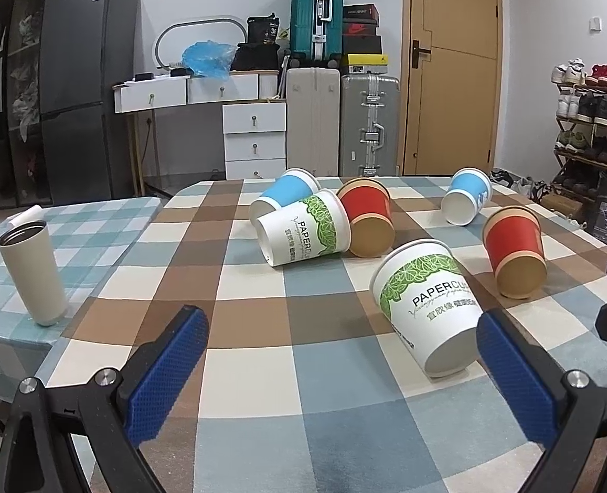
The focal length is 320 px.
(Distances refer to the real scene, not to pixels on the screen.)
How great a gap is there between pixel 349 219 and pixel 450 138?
2.410 metres

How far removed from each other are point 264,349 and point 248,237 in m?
0.198

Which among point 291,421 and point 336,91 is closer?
point 291,421

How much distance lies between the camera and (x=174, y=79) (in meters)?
1.460

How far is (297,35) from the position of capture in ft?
4.972

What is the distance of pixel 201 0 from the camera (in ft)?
5.399

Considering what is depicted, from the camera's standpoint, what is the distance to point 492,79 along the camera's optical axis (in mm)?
2107

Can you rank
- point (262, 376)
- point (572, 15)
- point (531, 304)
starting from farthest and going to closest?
1. point (572, 15)
2. point (531, 304)
3. point (262, 376)

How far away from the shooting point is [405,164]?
93.30 inches

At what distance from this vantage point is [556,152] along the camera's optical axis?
1.455m

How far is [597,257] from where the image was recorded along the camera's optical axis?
0.316 m

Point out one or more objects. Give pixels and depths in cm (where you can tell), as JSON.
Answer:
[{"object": "red cup", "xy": [369, 222], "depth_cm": 33.5}, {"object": "checked tablecloth", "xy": [256, 389], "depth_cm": 20.0}, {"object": "beige tumbler", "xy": [33, 271]}, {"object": "shoe rack", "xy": [605, 122], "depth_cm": 101.3}]

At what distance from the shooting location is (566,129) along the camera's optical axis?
1458mm

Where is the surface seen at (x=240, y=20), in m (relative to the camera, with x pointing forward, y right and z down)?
(1.700, -0.463, -1.446)

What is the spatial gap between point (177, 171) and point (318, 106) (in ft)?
3.608

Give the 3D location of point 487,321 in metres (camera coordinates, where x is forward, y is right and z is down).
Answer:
(0.098, 0.064, 0.028)

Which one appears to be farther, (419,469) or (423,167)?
(423,167)

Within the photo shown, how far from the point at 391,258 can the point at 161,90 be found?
1.709 meters
